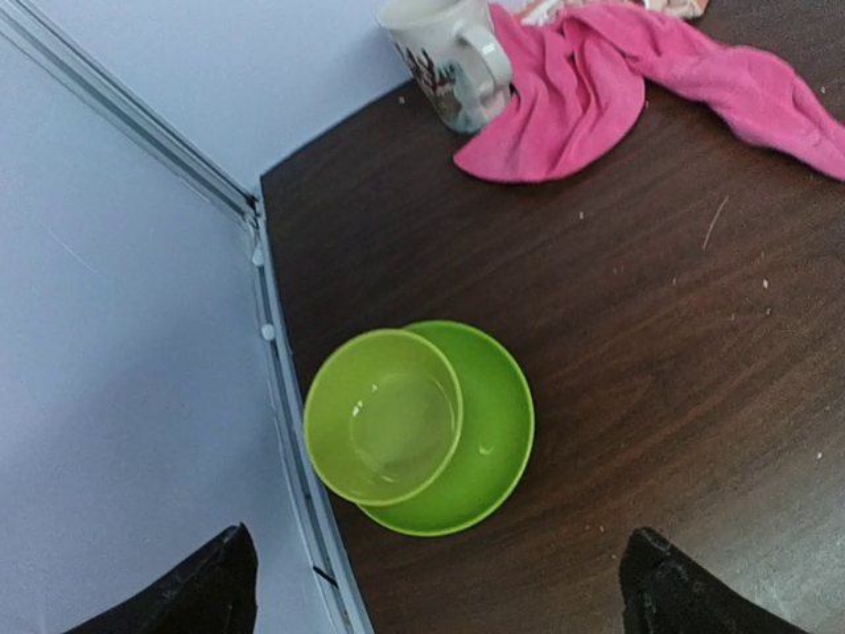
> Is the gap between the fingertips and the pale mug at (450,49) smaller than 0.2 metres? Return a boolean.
false
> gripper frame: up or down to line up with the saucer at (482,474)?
down
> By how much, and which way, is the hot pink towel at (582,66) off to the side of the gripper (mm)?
right 141 millimetres
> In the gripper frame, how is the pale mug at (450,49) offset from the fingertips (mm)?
right 9 millimetres / up 164 millimetres / forward 306 millimetres
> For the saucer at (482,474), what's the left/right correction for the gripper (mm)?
right 30 millimetres
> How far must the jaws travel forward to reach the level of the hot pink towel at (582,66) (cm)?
approx. 37.9 centimetres
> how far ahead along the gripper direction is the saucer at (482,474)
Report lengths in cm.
approx. 15.9 centimetres
